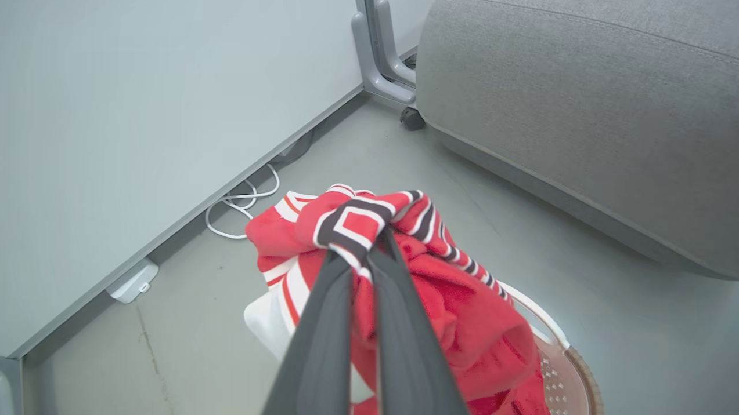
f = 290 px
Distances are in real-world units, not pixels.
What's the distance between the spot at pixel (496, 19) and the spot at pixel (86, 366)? 35.9 inches
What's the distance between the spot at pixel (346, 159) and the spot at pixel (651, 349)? 25.4 inches
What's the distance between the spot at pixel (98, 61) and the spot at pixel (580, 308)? 31.1 inches
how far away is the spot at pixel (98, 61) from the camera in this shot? 14.5 inches
